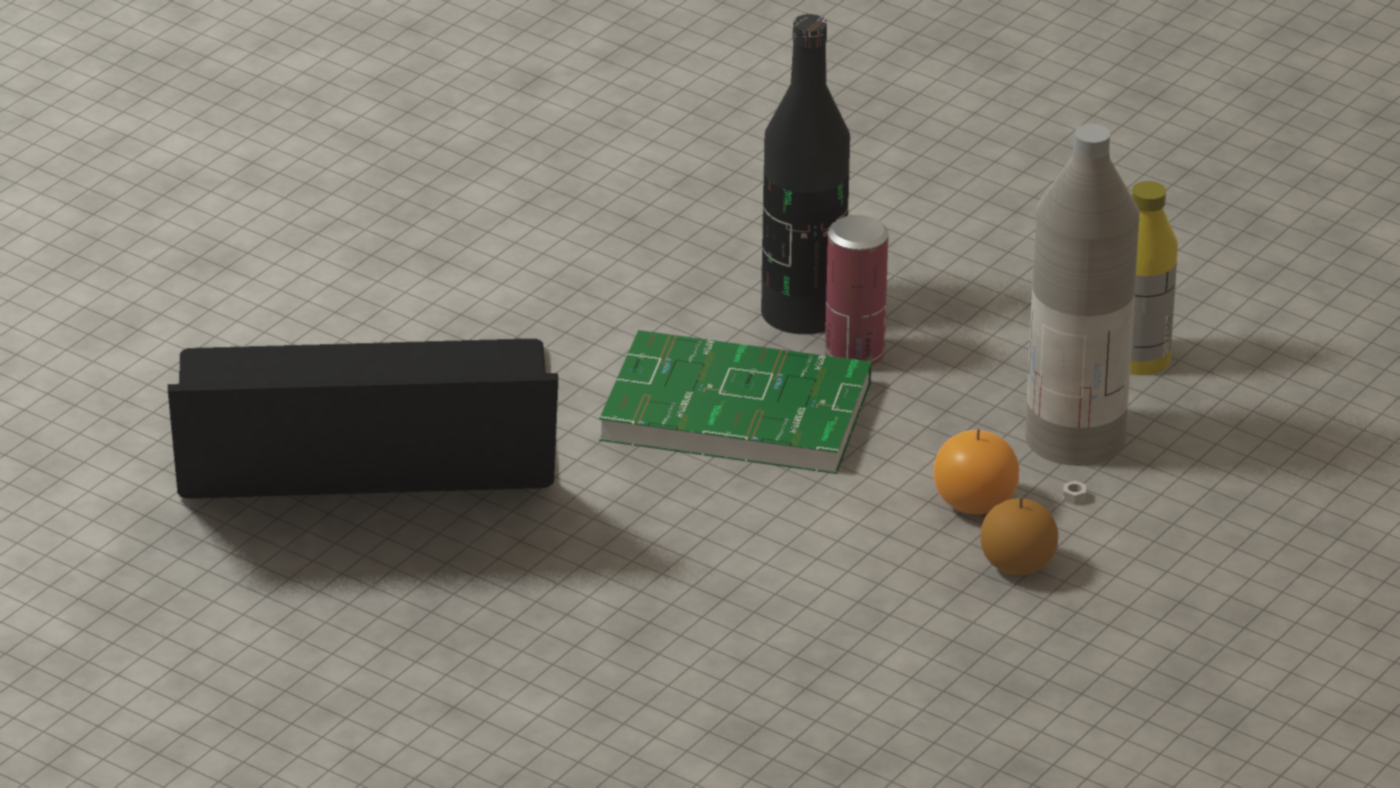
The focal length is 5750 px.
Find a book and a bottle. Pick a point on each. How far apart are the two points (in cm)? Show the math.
Book: pixel (736, 401), depth ~ 501.9 cm
Bottle: pixel (802, 187), depth ~ 506.3 cm
Difference in the image plane ~ 19.7 cm
Depth difference = 506.3 - 501.9 = 4.4 cm
Straight-line distance = sqrt(difference in the image plane**2 + depth difference**2) = sqrt(19.7**2 + 4.4**2) = 20.2 cm
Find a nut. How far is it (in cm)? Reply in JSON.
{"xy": [1074, 492], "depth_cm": 493.2}
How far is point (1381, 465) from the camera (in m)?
4.988
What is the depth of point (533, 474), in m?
4.924
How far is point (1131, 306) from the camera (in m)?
4.922
